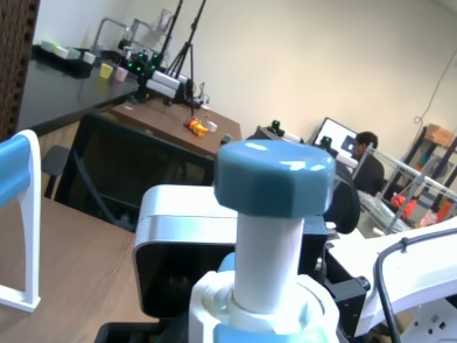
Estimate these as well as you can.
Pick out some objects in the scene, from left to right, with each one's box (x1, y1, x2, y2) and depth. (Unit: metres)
1. black office chair: [55, 114, 215, 231]; 1.168 m
2. orange toy: [185, 117, 209, 136]; 2.949 m
3. computer monitor: [312, 118, 357, 158]; 4.415 m
4. cardboard box: [424, 124, 455, 148]; 4.720 m

